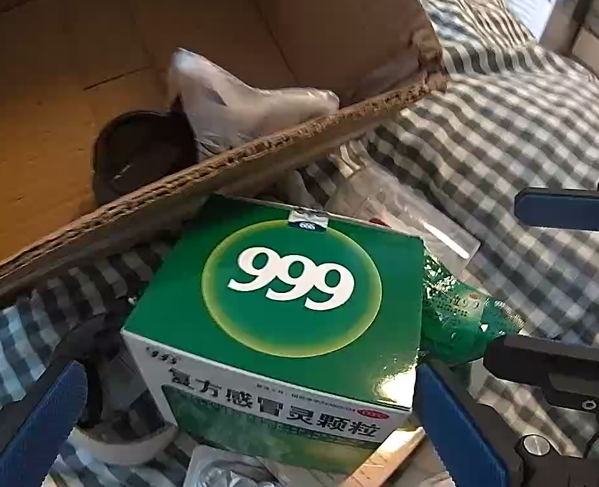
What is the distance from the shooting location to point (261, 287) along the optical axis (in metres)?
0.126

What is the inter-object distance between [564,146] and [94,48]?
0.361 meters

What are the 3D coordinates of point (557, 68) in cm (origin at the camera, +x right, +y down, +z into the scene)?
(27.5, -17.9, 31.8)

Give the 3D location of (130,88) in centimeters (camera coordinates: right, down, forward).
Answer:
(-11.9, -11.2, 25.0)

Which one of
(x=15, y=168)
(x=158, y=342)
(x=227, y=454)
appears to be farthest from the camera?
(x=15, y=168)

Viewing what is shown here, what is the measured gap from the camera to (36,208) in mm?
219

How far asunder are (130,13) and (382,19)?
7.65 inches

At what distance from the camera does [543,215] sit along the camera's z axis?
0.156m

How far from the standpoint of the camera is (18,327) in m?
0.193

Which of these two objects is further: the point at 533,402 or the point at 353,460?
the point at 533,402

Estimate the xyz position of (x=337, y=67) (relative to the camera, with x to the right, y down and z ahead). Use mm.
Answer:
(29, -120, 252)

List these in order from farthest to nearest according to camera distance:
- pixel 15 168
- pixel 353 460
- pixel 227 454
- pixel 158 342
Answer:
pixel 15 168 → pixel 227 454 → pixel 353 460 → pixel 158 342

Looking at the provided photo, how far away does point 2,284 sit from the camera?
11.2 centimetres

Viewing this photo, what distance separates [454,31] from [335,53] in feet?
0.549

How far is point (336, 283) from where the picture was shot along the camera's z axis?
0.130m

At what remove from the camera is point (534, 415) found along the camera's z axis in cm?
21.0

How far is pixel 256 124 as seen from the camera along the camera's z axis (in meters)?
0.162

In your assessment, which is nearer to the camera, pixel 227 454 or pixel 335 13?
pixel 227 454

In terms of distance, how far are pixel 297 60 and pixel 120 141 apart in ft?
0.507

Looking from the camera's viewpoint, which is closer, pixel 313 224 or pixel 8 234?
pixel 313 224

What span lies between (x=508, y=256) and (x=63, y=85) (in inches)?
13.23

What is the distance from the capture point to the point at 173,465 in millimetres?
174

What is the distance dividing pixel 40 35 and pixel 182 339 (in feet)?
0.888
